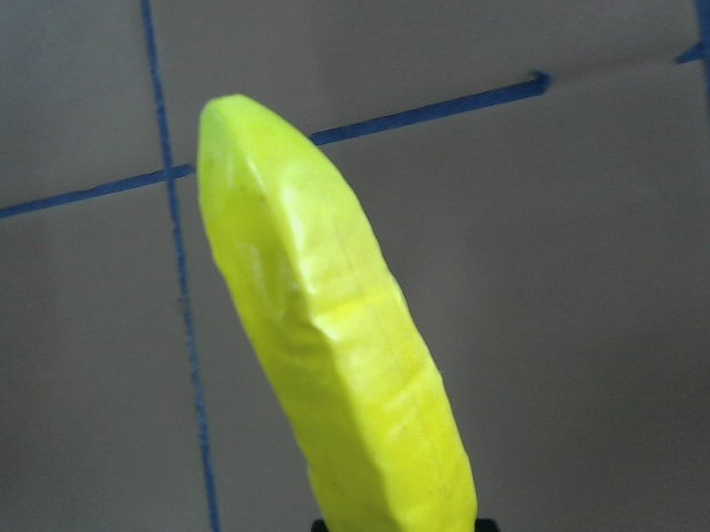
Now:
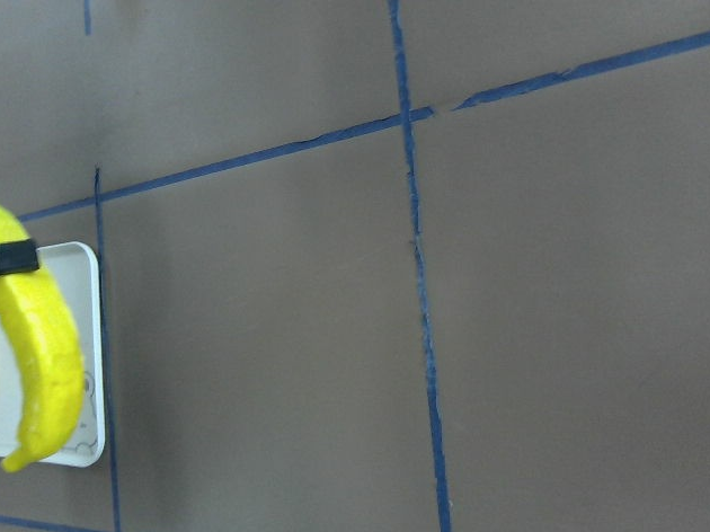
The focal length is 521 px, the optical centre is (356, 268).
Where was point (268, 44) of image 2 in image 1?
[46, 87]
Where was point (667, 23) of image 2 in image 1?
[386, 94]
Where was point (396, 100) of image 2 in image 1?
[159, 155]
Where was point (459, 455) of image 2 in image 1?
[226, 510]
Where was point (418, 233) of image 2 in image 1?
[184, 292]
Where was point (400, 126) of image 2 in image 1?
[165, 182]
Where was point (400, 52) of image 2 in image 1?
[161, 105]
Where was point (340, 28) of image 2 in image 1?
[108, 76]
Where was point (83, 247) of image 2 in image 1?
out of view
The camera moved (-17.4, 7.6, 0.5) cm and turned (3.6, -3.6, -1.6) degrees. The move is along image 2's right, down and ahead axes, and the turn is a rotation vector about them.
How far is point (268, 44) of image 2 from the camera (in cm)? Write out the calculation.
Match in image 1: (46, 87)
Lens distortion: small
With the camera's turn undone = (46, 87) rotated by (-3.6, 3.6, 1.6) degrees = (99, 121)
Disparity in x = 99 − 268 = -169 px
Pixels from centre = 99 − 356 = -257 px
Depth = (focal length × move right − pixels from centre × move ahead) ÷ disparity = (521 × (-17.4) − (-257) × 0.5) ÷ (-169) = (-9065.4 − (-128.5)) ÷ (-169) = -8936.9 ÷ (-169) = 52.9 cm
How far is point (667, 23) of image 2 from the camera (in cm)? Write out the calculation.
Match in image 1: (386, 94)
Lens distortion: small
With the camera's turn undone = (386, 94) rotated by (-3.6, 3.6, 1.6) degrees = (422, 130)
Disparity in x = 422 − 667 = -245 px
Pixels from centre = 422 − 356 = 66 px
Depth = (focal length × move right − pixels from centre × move ahead) ÷ disparity = (521 × (-17.4) − 66 × 0.5) ÷ (-245) = (-9065.4 − 33) ÷ (-245) = -9098.4 ÷ (-245) = 37.1 cm
